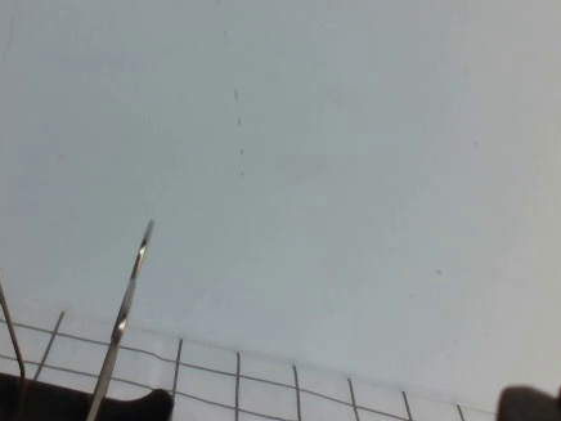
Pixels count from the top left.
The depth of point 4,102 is 57.8 cm.
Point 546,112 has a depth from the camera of 60.0 cm.
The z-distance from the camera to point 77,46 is 56.6 cm.
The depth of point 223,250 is 63.4 cm.
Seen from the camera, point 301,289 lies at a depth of 65.0 cm.
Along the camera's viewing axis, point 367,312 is 66.2 cm out.
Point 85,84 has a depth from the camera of 57.7 cm.
